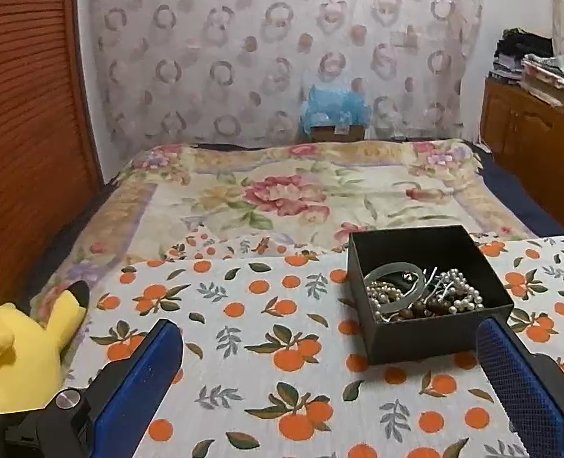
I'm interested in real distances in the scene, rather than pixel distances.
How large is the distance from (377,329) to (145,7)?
2.15m

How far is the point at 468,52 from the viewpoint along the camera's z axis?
5.982 ft

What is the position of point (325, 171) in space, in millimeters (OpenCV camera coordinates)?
(155, -209, 1312)

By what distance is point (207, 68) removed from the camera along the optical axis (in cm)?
193.3

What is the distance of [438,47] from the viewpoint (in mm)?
1821

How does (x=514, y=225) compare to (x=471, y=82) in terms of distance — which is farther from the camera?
(x=471, y=82)

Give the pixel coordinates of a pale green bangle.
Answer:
(394,273)

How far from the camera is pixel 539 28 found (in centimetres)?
165.9

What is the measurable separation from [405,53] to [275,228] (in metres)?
1.53

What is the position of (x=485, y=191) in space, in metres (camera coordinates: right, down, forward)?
(0.705, -0.129, 1.134)

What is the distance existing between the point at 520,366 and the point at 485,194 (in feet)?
4.03

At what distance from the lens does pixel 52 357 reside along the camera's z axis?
0.51 m

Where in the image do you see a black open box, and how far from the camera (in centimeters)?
[440,340], 28.1 centimeters

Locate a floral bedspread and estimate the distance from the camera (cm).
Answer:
(295, 187), 122.0 cm

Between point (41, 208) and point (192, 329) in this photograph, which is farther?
point (41, 208)

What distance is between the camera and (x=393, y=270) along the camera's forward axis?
1.240ft

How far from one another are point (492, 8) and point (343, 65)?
40.86 inches

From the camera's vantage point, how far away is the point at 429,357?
295 mm

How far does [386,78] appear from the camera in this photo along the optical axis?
1964 millimetres

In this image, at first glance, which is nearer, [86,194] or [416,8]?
[86,194]

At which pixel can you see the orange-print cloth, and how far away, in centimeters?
(307, 454), 23.4 centimeters
